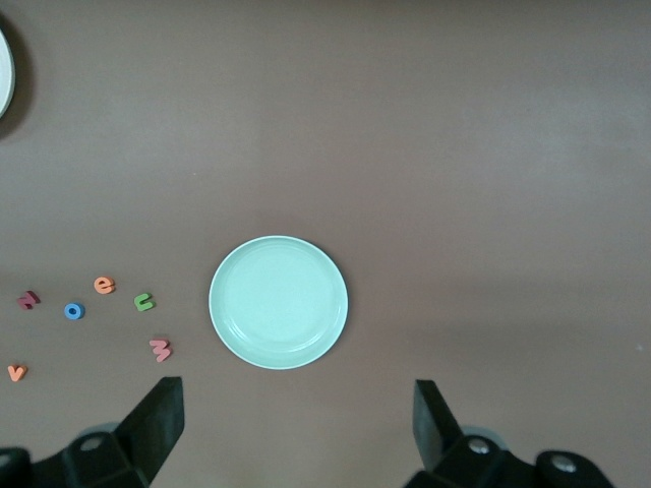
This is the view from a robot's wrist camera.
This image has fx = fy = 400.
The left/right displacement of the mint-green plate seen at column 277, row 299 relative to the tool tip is 6.0 cm to the left.
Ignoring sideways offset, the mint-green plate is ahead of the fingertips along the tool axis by 41.5 cm.
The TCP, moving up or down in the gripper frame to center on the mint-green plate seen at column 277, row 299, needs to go 6.8 cm down.
